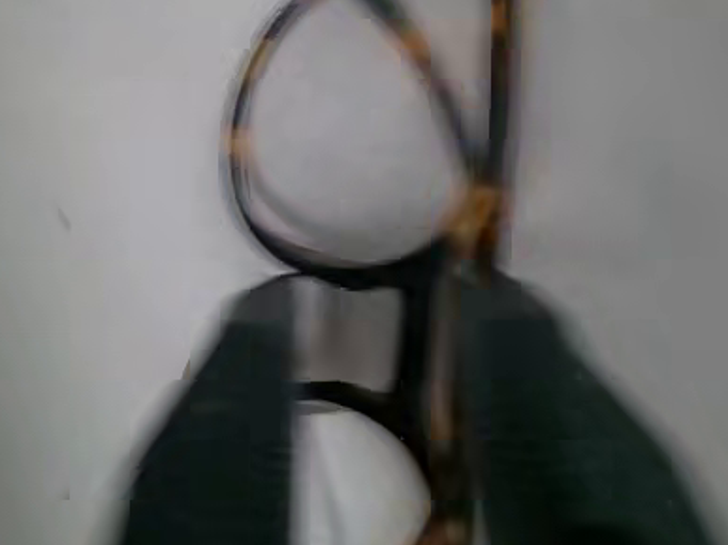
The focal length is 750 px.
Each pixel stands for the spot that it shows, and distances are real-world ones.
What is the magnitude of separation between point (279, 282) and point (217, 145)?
0.03 metres

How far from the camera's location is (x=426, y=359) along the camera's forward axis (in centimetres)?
9.9

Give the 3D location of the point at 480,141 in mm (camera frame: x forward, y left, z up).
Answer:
(105, -16, 18)

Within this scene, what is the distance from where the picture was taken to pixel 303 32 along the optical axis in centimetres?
11.0

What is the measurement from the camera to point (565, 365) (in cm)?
7.7

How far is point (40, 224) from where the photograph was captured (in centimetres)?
11.0

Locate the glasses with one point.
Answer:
(367,156)

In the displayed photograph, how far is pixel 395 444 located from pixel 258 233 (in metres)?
0.04

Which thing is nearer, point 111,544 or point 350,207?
point 111,544

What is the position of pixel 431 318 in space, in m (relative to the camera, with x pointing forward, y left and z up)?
(0.098, -0.009, -0.006)

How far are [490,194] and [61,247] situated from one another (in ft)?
0.21

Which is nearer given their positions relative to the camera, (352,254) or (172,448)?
(172,448)

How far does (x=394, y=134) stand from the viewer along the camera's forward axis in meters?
0.11

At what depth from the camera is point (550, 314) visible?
8.6 cm

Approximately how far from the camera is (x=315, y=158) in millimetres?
110

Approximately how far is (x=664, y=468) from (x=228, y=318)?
1.90 inches

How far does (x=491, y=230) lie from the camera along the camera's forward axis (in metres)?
0.10
